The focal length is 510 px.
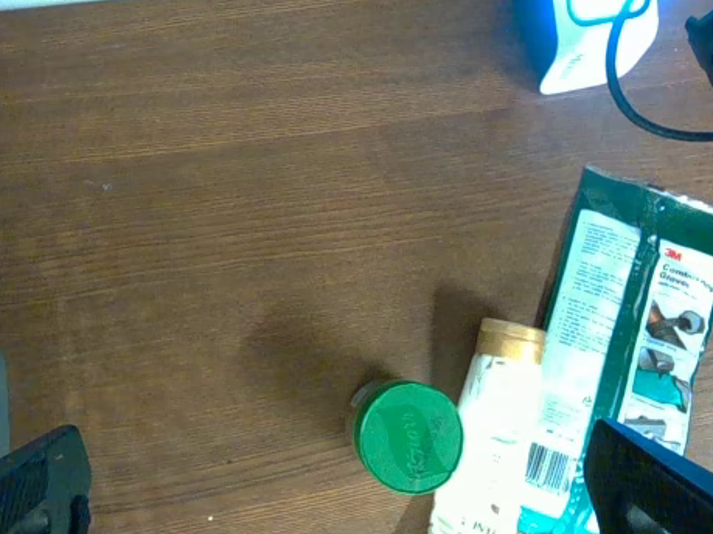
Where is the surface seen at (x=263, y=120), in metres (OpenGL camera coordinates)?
(-0.079, 0.123, -0.423)

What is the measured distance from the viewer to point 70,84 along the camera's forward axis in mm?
408

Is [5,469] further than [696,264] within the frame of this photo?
No

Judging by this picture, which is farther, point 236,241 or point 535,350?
point 236,241

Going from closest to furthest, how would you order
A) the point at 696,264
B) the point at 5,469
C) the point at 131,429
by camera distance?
the point at 5,469, the point at 131,429, the point at 696,264

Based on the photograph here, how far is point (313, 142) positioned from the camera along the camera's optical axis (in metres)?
0.425

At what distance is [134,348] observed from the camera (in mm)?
375

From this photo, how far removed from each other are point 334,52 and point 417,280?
21.3cm

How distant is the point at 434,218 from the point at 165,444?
0.275 meters

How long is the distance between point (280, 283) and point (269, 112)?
14.7 centimetres

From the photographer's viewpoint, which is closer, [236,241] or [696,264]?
[236,241]

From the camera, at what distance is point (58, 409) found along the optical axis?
0.360 metres

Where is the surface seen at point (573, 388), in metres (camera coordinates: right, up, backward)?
(0.170, -0.096, -0.398)

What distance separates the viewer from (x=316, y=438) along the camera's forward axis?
37.9 cm

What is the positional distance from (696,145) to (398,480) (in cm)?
40.9

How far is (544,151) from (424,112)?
0.364ft

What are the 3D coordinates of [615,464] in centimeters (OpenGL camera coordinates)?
(4.4, -3.4, -8.7)

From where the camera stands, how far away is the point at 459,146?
440 mm

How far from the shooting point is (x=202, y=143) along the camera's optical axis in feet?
1.354

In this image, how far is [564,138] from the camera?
0.454m

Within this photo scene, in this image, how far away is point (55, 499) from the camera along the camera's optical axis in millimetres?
82

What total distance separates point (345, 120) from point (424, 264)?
14.0 centimetres

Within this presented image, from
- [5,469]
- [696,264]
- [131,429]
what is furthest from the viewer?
[696,264]
